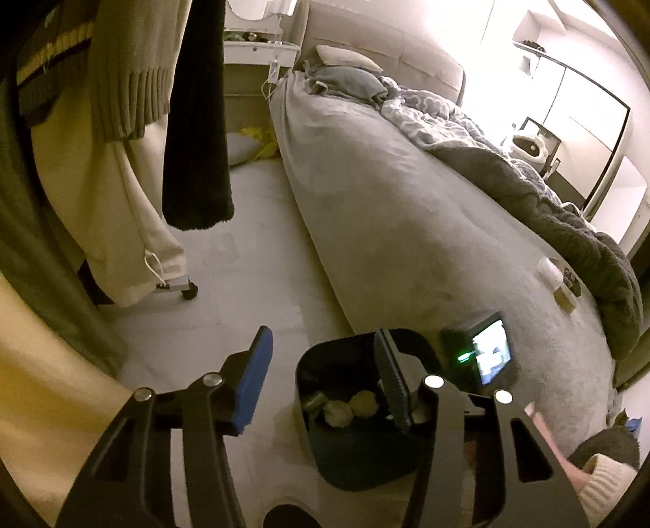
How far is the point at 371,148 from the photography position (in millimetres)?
544

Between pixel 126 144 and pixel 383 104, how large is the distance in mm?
1007

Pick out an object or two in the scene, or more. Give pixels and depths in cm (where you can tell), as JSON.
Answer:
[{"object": "grey bed", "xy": [406, 211], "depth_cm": 41.7}, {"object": "wheeled rack", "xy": [185, 289], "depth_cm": 60.9}, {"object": "dark blanket", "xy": [569, 219]}, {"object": "dark trash bin", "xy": [349, 459], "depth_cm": 41.1}]

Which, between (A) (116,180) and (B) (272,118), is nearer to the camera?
(A) (116,180)

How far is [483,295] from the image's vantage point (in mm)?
289

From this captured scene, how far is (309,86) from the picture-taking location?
918 mm

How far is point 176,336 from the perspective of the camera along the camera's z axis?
1.793 feet

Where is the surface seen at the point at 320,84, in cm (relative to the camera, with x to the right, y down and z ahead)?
(-0.9, -78.8, 85.5)

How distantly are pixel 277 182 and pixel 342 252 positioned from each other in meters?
0.676

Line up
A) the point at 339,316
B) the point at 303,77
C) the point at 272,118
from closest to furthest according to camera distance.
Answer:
1. the point at 339,316
2. the point at 303,77
3. the point at 272,118

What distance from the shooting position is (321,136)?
2.356 ft

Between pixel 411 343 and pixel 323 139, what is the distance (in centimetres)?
63.1

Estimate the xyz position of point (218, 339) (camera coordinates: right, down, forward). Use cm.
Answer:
(-26.3, 17.8, 57.6)

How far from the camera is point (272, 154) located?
1.256 m

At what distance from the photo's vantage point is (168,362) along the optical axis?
0.496 metres

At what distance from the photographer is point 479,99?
1690 mm

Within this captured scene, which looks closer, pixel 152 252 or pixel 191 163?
pixel 152 252

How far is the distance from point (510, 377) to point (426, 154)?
0.569 meters
